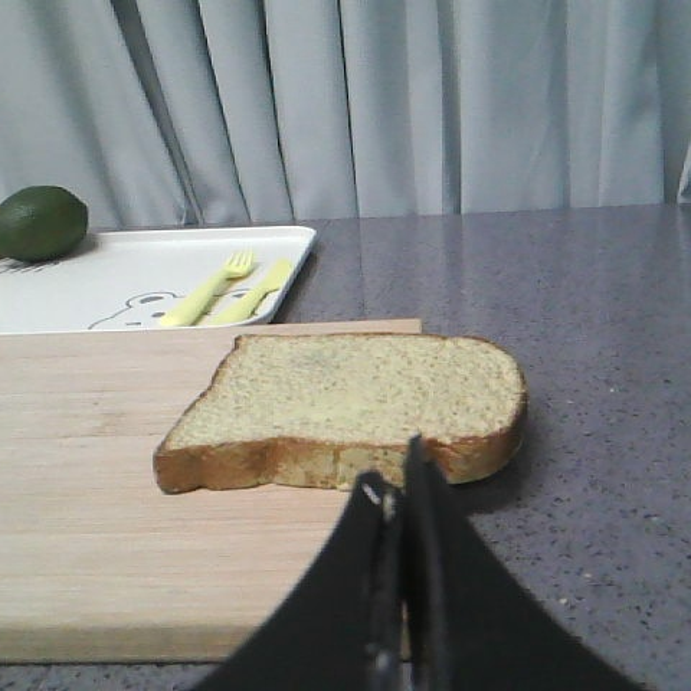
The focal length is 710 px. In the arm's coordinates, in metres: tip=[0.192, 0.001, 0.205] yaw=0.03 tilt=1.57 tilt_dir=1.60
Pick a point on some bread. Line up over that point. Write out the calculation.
Bread: at (364, 405)
Where the gripper would land: below the picture
Offset right in the picture ~ -0.017 m
Offset up in the picture ~ 0.163 m
Picture right, in the arm's axes = (cos(yaw), sin(yaw)) = (cos(0.03), sin(0.03)) = (1.000, 0.030)
Picture up, in the arm's axes = (-sin(yaw), cos(yaw)) = (-0.030, 1.000)
Move = offset right * picture right + offset up * picture up = -0.017 * (1.000, 0.030) + 0.163 * (-0.030, 1.000) = (-0.022, 0.162) m
Target = tip + move = (0.192, 0.001) + (-0.022, 0.162) = (0.170, 0.163) m
Length of the move = sqrt((-0.022)**2 + 0.162**2) = 0.163 m
Lined up to begin with (within 0.02 m)? 0.163 >= 0.02, so no
